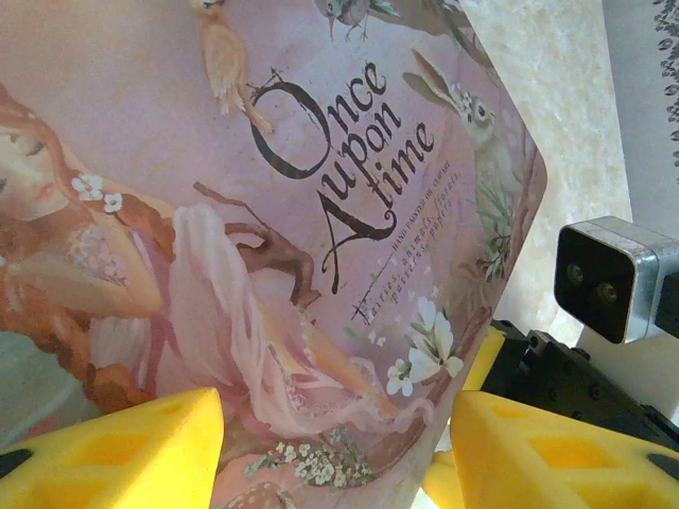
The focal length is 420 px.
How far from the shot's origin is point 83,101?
0.085 meters

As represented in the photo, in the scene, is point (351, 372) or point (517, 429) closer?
point (517, 429)

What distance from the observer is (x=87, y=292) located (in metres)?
0.082

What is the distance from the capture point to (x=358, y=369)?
0.409ft

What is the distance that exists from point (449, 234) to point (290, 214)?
0.069 meters

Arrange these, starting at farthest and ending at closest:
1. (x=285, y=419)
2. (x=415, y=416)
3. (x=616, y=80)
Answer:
(x=616, y=80)
(x=415, y=416)
(x=285, y=419)

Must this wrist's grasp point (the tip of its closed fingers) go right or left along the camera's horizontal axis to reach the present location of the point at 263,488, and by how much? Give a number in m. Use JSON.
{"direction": "left", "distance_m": 0.018}

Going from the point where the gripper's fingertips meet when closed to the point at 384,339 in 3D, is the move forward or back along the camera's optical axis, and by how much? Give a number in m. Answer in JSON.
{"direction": "forward", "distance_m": 0.038}

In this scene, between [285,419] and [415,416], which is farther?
[415,416]

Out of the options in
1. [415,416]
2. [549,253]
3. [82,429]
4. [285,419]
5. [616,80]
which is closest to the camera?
[82,429]

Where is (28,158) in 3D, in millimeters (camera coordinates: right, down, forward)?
(-58, -19, 78)

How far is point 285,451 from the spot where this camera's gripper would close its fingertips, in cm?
2.5

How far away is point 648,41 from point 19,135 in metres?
0.724

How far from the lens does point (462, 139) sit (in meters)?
0.163

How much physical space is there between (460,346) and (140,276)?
0.115 m

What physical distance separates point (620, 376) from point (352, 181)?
0.144 meters

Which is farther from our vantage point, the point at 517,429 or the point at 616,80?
the point at 616,80

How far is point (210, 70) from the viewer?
103 mm

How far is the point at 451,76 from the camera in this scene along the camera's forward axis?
0.529ft

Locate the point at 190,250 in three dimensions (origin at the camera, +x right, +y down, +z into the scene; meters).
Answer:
(-0.033, -0.002, 0.096)

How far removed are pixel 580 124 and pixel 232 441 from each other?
0.501 m

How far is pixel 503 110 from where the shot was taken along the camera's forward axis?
185 mm

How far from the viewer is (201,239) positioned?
0.321ft

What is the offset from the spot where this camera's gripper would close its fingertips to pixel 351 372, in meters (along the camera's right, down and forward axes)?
(0.005, 0.000, 0.029)

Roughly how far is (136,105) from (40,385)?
2.36 inches

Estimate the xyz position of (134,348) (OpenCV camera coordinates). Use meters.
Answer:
(-0.042, 0.019, 0.087)

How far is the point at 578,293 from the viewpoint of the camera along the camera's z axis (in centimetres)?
17.7
